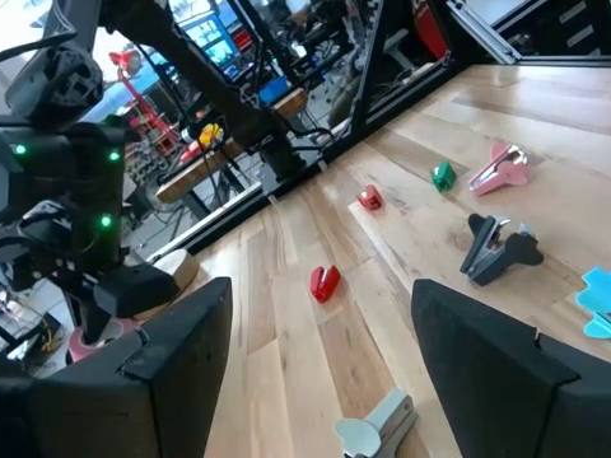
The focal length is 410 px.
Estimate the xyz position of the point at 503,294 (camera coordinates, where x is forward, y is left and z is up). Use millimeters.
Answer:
(302, -143, -47)

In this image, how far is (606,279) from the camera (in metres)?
0.227

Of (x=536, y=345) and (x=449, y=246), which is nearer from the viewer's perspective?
(x=536, y=345)

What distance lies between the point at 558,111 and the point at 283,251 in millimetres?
363

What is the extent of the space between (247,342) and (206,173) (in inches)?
57.77

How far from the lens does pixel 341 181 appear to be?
65.4cm

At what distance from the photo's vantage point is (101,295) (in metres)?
0.339

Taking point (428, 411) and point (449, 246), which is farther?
point (449, 246)

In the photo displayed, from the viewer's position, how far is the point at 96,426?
0.136ft

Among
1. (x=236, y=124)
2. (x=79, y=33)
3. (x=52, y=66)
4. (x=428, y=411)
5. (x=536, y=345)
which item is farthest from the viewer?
(x=236, y=124)

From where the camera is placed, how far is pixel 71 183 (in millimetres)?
326

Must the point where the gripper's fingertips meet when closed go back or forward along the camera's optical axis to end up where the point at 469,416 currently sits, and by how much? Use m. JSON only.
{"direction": "back", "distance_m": 0.027}

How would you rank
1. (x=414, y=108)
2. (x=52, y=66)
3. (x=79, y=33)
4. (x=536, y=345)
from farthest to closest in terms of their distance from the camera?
(x=414, y=108), (x=79, y=33), (x=52, y=66), (x=536, y=345)

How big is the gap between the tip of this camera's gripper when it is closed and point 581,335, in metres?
0.212

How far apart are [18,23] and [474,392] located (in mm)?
4406

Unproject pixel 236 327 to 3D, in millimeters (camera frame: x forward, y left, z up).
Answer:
(483, 82, -117)

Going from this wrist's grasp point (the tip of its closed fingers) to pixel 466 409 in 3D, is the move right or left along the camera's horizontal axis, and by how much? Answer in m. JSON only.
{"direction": "right", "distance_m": 0.027}

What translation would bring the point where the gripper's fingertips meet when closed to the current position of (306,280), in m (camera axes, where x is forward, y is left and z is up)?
(0.366, 0.006, -0.039)

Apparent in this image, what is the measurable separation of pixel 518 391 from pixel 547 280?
0.845 feet

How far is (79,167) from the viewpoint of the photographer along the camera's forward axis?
13.26 inches

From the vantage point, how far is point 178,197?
1817 millimetres

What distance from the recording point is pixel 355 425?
0.826 feet

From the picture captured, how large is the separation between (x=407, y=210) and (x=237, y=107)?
347 mm

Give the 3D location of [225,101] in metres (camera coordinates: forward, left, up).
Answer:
(0.653, 0.127, 0.204)

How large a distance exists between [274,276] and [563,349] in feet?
1.532

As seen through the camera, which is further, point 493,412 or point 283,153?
point 283,153

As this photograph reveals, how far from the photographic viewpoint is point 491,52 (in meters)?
0.656
